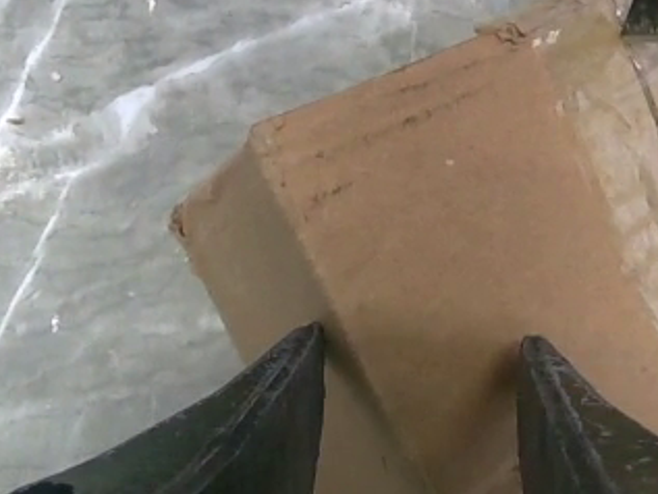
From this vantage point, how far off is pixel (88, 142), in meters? Estimated at 0.229 m.
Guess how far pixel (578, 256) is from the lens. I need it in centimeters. Close to 15.7 cm.
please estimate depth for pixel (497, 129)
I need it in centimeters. Maybe 15.4 cm.
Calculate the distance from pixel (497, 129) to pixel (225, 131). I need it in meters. Just about 0.107 m.
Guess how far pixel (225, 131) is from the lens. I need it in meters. The camera is 0.240 m from pixel (225, 131).
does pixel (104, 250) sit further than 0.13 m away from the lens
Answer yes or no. yes
